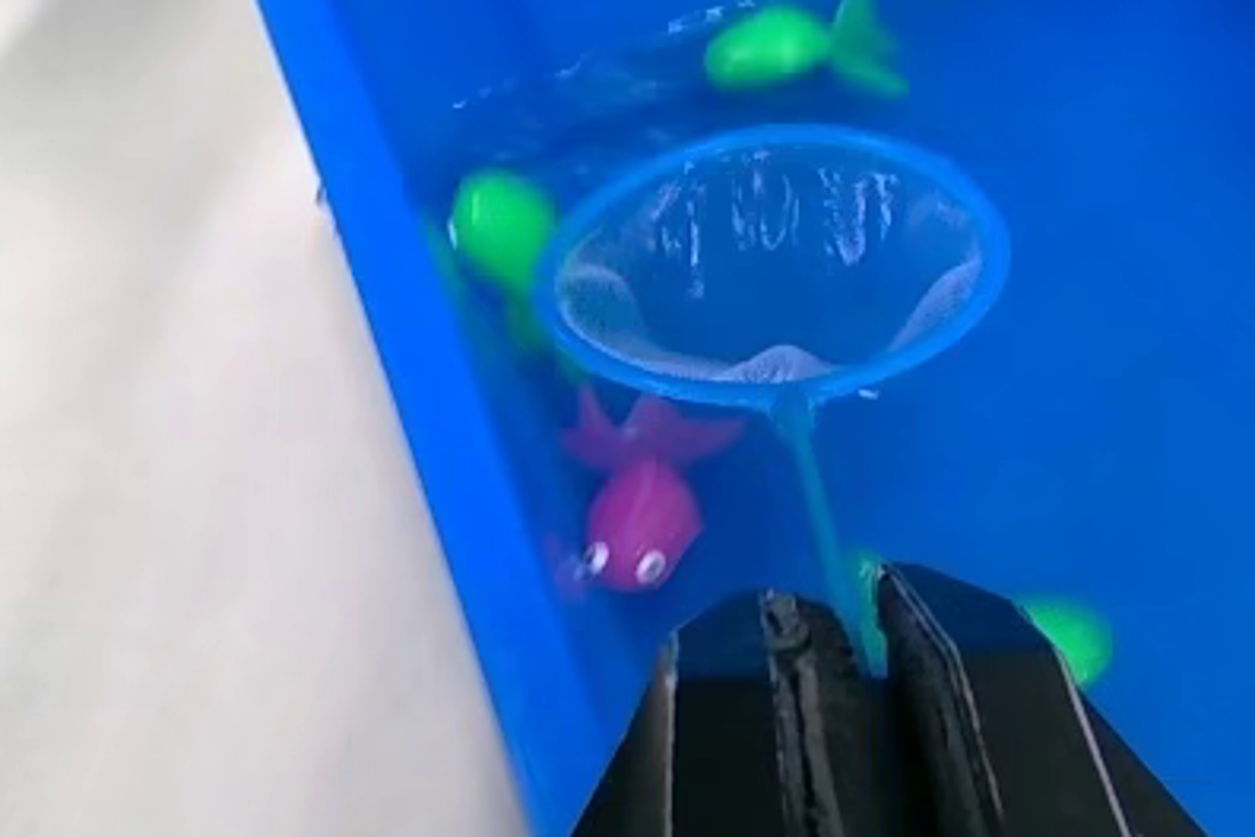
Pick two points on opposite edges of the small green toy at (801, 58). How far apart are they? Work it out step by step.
True size ≈ 3.8 cm
Edge pixels: (711, 81), (889, 36)
Size in the image = sqrt((889 - 711)^2 + (81 - 36)^2) = 184 px
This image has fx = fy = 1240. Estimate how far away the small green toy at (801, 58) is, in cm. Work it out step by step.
Distance = focal length * true size / size in the image = 1240 * 3.8 / 184 = 25.6 cm
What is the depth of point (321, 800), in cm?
20.7
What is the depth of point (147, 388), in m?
0.25
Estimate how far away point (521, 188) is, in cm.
22.8
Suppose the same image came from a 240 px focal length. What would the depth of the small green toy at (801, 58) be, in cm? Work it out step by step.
Distance = focal length * true size / size in the image = 240 * 3.8 / 184 = 5.0 cm
